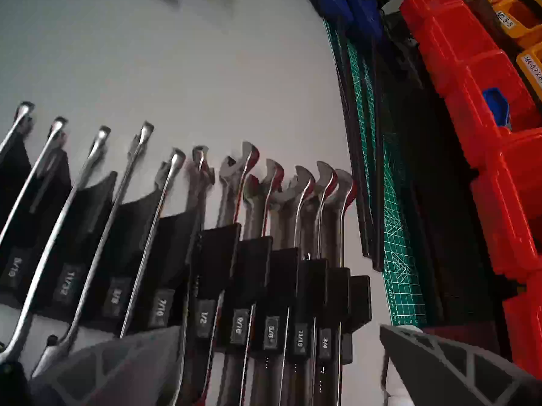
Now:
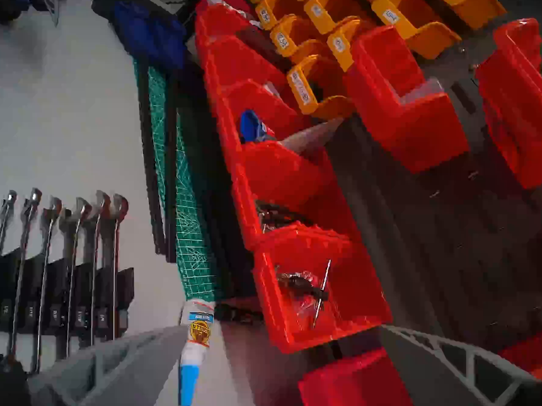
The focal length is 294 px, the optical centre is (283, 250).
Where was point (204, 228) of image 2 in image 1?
[406, 232]
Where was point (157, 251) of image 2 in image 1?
[365, 253]
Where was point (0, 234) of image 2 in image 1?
[190, 201]
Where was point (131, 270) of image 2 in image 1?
[365, 279]
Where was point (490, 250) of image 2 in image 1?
out of view
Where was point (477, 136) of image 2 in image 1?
out of view
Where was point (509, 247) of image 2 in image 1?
out of view
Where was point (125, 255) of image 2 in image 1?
hidden
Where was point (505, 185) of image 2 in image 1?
out of view
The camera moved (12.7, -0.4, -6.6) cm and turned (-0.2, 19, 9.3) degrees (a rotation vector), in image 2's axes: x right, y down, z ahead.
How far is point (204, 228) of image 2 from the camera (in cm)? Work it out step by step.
Match in image 1: (406, 232)
Lens distortion: small
With the camera's turn undone = (406, 232) rotated by (0.2, -19, -9.3) degrees = (298, 222)
Parallax in x = 298 - 204 = 94 px
Pixels from centre = 298 - 283 = 15 px
Depth = (focal length * move right - pixels from centre * move ahead) / parallax = (294 * 12.7 - 15 * (-6.6)) / 94 = (3733.8 - (-99)) / 94 = 3832.8 / 94 = 40.8 cm
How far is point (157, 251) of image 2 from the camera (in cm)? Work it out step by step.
Match in image 1: (365, 253)
Lens distortion: small
With the camera's turn undone = (365, 253) rotated by (0.2, -19, -9.3) degrees = (265, 247)
Parallax in x = 265 - 157 = 108 px
Pixels from centre = 265 - 283 = -18 px
Depth = (focal length * move right - pixels from centre * move ahead) / parallax = (294 * 12.7 - (-18) * (-6.6)) / 108 = (3733.8 - 118.8) / 108 = 3615 / 108 = 33.5 cm
